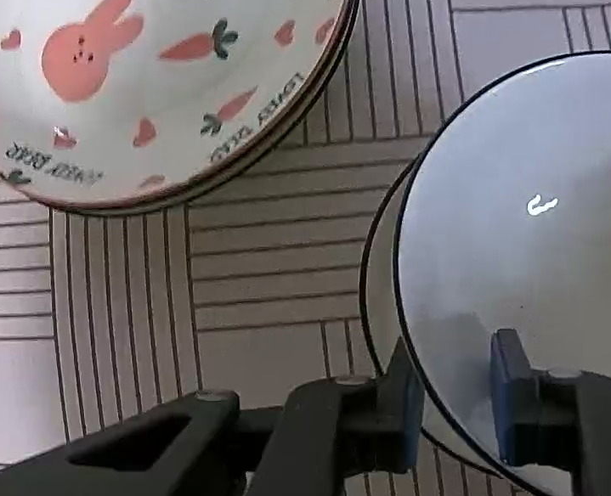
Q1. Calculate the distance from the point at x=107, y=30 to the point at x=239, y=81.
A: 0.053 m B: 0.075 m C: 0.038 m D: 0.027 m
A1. B

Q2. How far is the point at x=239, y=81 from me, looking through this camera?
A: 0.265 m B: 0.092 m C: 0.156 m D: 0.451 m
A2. A

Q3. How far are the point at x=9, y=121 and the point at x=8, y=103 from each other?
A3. 0.011 m

